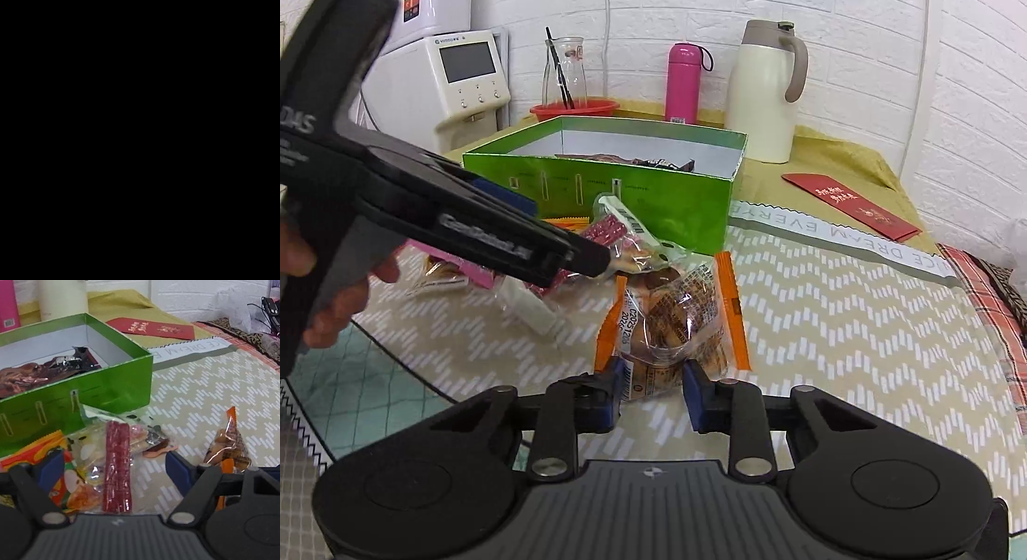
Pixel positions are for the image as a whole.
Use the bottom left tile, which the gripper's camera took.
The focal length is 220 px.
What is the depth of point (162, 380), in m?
0.323
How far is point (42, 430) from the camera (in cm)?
21.7
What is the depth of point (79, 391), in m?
0.213
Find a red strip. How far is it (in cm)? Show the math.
Position in the image: (117, 464)
Endpoints: (105, 467), (130, 467)
Size in the image = 130 - 105 = 25 px
Real size ≈ 1.9 cm
Distance from the camera = focal length · real size / size in the image = 220 · 1.9 / 25 = 16.7 cm
